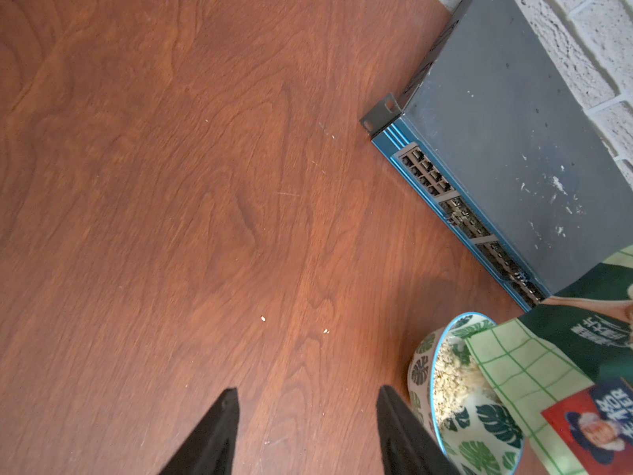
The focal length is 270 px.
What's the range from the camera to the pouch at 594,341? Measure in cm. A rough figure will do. 18
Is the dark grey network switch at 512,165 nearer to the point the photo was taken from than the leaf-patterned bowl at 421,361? No.
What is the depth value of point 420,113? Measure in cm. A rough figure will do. 25
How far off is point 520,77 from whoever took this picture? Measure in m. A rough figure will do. 0.34
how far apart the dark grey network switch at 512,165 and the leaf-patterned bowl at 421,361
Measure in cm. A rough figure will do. 23
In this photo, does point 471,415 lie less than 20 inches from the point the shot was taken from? Yes.
